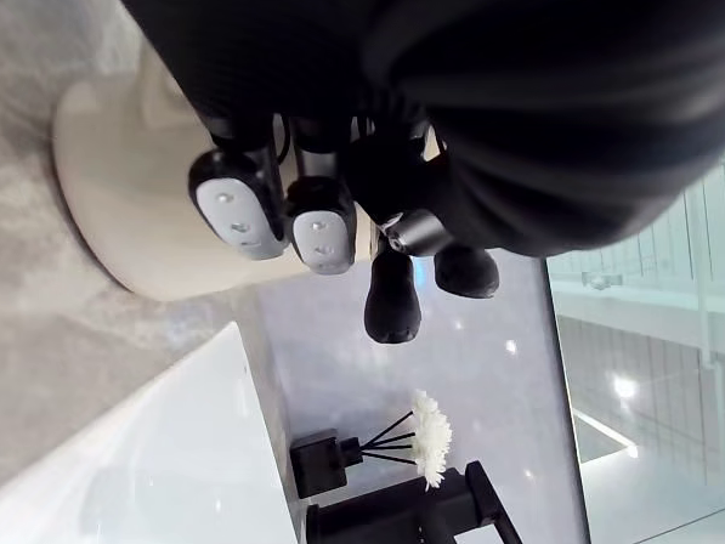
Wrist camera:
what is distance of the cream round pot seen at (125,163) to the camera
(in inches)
4.9 inches.

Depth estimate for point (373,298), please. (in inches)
4.7 inches.

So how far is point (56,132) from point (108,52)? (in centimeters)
6.9 centimeters.

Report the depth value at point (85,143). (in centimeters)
12.4 centimeters.

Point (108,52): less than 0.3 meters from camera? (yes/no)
Yes.

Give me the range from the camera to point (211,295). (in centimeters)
25.1 centimeters.

